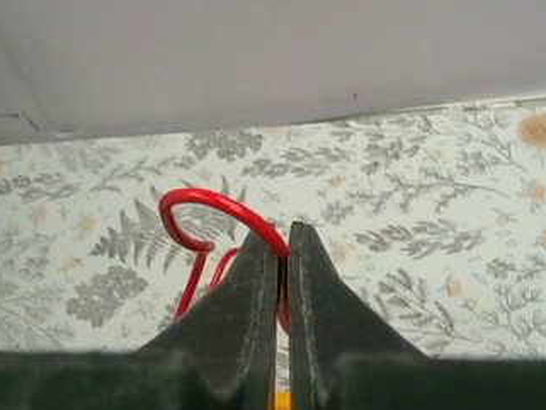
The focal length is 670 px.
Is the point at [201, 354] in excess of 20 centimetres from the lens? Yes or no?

no

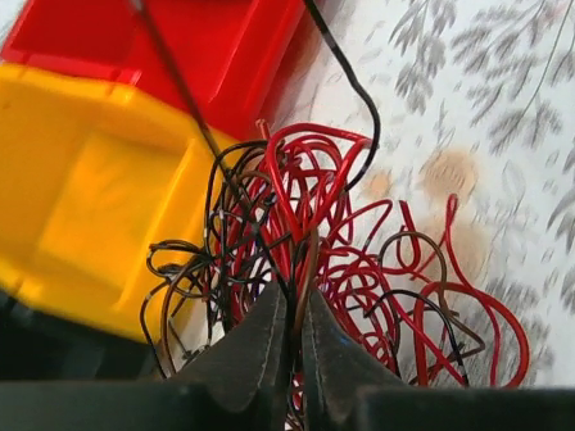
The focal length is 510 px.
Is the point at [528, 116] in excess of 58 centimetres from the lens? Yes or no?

no

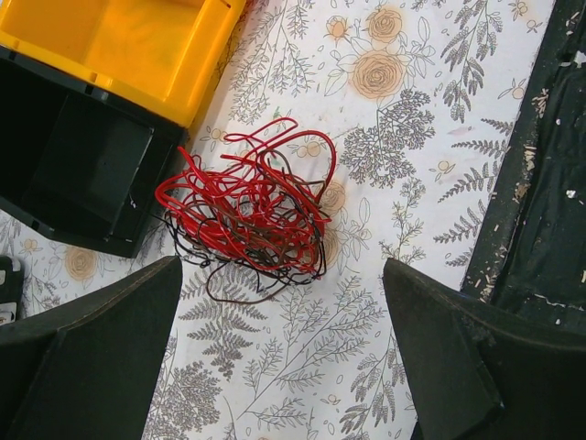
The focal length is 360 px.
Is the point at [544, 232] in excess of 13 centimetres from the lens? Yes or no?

yes

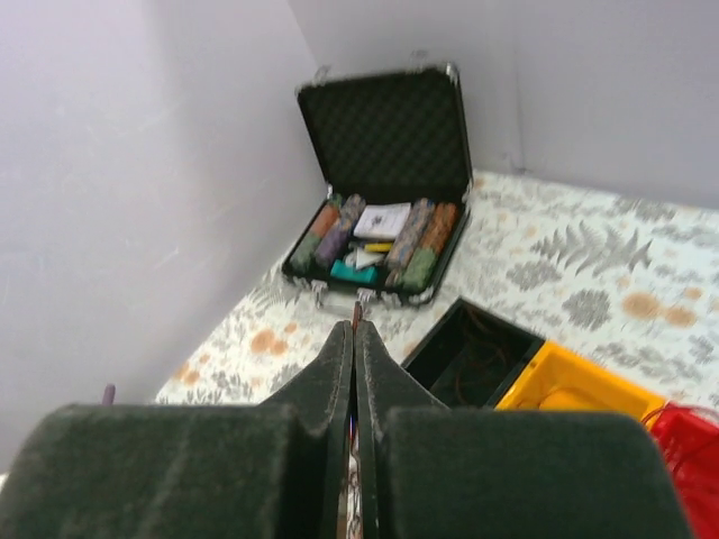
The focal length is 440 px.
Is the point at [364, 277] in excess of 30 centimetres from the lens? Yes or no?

yes

